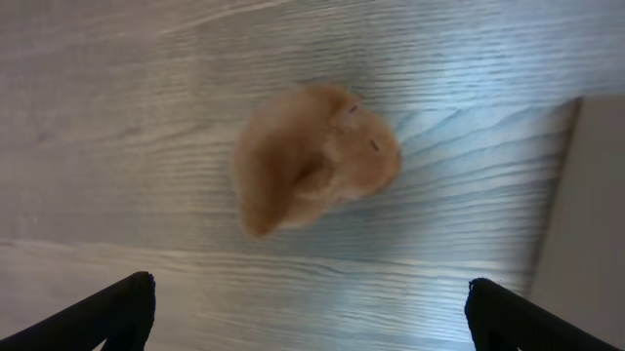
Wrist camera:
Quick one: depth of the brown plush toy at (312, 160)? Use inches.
7.8 in
